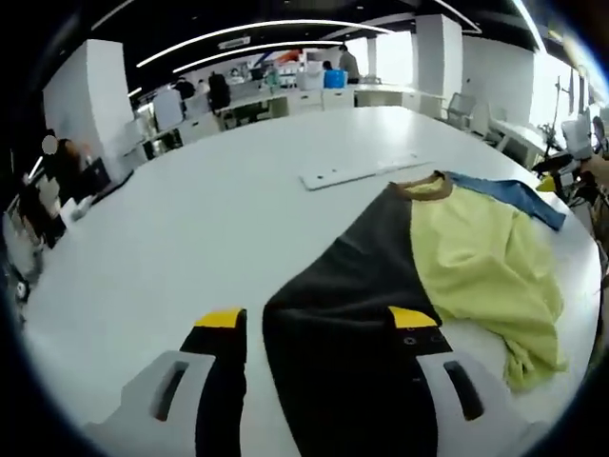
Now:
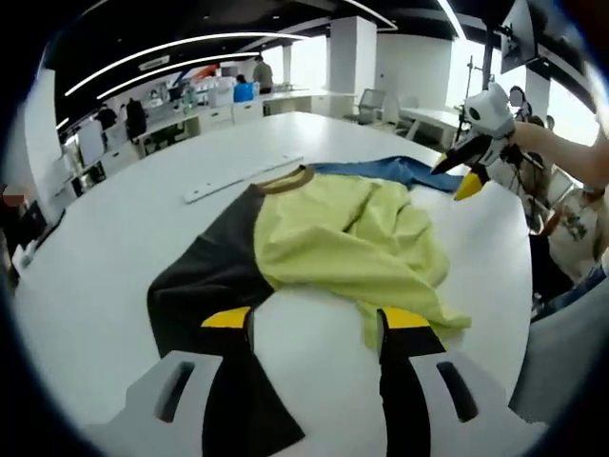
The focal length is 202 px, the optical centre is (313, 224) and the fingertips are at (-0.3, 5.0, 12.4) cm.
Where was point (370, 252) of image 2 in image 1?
[524, 291]
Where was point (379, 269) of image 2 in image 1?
[532, 311]
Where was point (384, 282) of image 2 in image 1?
[533, 324]
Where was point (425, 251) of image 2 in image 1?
[548, 292]
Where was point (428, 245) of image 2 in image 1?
[551, 286]
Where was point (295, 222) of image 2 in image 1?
[453, 242]
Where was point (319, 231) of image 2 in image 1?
[491, 262]
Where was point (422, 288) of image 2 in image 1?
[552, 333]
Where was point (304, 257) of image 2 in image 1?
[476, 290]
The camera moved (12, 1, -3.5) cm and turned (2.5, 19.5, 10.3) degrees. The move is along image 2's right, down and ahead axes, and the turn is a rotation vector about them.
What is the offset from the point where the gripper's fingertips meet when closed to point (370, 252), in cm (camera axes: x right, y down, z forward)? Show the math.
Same point in image 1: (524, 291)
Lens distortion: too large to triangulate
Depth by eye ~ 20.8 cm
Right of the camera ~ 6.1 cm
Down from the camera ~ 3.0 cm
From the fingertips = (right, down, depth) - fingertips = (6.1, 3.0, 20.8) - (-0.3, 5.0, 12.4) = (6.4, -2.0, 8.4) cm
Would closing now pinch that exact spot? no
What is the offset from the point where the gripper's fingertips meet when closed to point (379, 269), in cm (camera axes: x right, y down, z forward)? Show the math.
Same point in image 1: (532, 311)
Lens distortion: too large to triangulate
Depth by eye ~ 19.0 cm
Right of the camera ~ 6.6 cm
Down from the camera ~ 4.5 cm
From the fingertips = (right, down, depth) - fingertips = (6.6, 4.5, 19.0) - (-0.3, 5.0, 12.4) = (6.9, -0.5, 6.6) cm
Would closing now pinch that exact spot? no
